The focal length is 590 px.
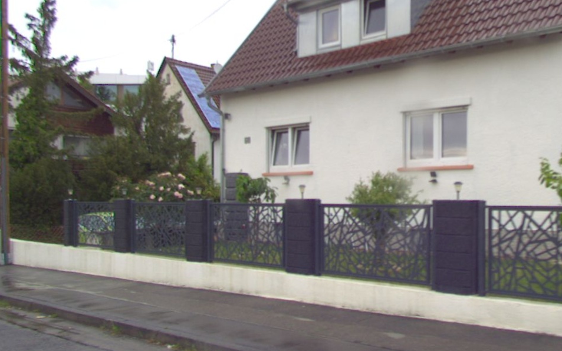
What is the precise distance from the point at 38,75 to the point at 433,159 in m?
23.0

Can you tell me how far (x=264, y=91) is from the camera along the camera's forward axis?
1583 centimetres

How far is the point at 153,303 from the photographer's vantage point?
12000mm

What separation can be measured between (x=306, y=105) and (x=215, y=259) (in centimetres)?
520

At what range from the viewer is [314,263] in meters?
8.60

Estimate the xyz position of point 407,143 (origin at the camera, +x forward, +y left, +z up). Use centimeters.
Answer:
(1242, -271, 68)

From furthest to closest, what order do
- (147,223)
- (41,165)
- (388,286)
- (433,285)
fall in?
(41,165), (147,223), (388,286), (433,285)

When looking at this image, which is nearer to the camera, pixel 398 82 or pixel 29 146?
pixel 398 82

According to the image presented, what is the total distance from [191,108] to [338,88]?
1039 inches

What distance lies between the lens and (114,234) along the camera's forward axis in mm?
14222

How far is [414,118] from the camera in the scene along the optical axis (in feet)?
41.1

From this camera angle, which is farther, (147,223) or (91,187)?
(91,187)

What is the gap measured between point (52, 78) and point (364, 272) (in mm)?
24766

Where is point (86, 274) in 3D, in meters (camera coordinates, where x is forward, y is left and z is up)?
(14.00, 4.31, -2.18)

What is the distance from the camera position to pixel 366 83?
519 inches

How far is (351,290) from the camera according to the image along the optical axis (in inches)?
312

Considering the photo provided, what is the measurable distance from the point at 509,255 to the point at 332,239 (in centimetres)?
276

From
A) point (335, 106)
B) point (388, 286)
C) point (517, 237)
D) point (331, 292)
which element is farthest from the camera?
point (335, 106)

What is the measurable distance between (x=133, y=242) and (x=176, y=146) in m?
18.9

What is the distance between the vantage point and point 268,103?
15658 millimetres

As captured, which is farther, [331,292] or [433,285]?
[331,292]

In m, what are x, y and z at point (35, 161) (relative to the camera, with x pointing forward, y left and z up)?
(27.70, 10.54, 0.54)

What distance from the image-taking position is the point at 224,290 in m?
10.1
